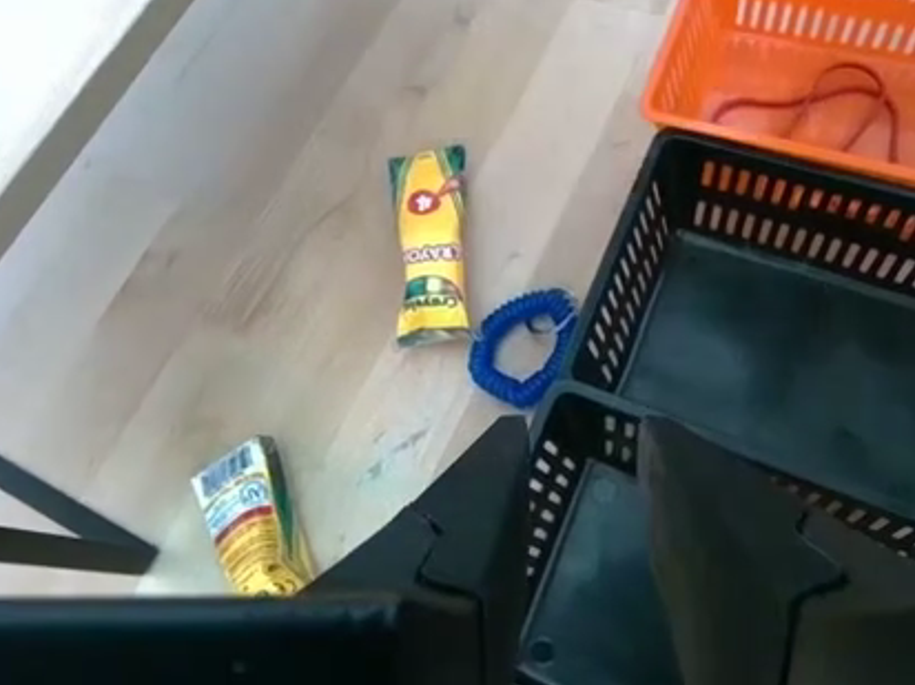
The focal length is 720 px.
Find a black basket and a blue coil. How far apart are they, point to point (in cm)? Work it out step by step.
Black basket: pixel (845, 318), depth ≈ 29.0 cm
Blue coil: pixel (548, 304), depth ≈ 30.9 cm
Gap in the image plane ≈ 12.0 cm
Depth gap = 30.9 - 29.0 = 1.9 cm
Total distance = √(gap in the image plane² + depth gap²) = √(12.0² + 1.9²) = 12.1 cm
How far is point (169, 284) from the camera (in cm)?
35.0
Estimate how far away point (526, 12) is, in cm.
38.1
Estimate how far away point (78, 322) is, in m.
0.350
